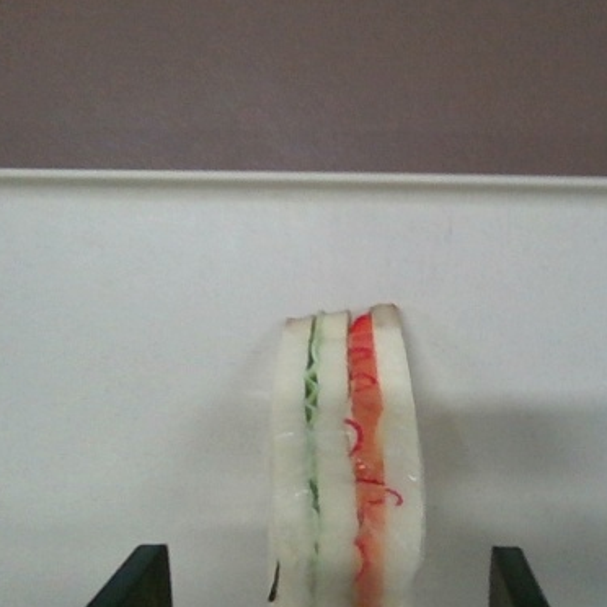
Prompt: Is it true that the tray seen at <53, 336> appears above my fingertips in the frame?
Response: yes

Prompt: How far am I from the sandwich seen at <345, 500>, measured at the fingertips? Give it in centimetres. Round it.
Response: 4

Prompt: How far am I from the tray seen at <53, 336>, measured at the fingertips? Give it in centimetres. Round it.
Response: 17

